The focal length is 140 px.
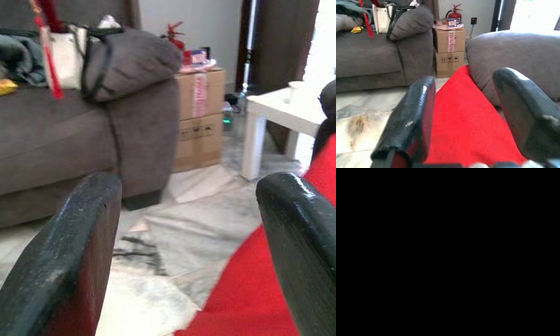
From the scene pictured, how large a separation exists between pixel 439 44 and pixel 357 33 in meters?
0.544

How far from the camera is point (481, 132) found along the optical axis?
271 millimetres

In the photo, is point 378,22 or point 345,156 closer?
point 345,156

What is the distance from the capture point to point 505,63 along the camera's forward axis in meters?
0.371

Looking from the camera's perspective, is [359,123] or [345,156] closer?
[345,156]

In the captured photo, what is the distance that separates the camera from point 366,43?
2.777 ft

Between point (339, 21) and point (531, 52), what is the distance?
40.62 inches

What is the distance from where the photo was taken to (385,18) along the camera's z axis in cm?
89.4

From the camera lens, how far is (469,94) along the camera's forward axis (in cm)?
36.0

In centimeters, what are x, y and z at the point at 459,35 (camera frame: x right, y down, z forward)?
(8.8, -36.1, 106.1)

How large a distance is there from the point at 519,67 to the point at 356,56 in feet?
2.894

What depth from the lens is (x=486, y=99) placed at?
0.355 meters

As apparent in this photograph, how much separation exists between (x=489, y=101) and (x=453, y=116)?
107 mm

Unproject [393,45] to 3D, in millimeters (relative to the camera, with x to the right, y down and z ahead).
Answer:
(-336, -234, 856)

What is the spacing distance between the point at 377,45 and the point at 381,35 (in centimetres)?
10.1

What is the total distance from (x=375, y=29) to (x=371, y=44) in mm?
183

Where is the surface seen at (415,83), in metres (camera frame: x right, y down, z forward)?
(-0.018, 0.000, 0.078)

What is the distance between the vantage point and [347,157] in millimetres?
694

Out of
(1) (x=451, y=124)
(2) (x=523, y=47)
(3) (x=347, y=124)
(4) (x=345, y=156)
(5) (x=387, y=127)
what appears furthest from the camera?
(3) (x=347, y=124)

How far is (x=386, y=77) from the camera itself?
96.1cm

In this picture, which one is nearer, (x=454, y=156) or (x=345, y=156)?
(x=454, y=156)

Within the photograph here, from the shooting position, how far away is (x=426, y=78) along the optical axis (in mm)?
83

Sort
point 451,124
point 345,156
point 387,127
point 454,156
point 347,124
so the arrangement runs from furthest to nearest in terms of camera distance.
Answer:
point 347,124 > point 345,156 > point 451,124 > point 454,156 > point 387,127
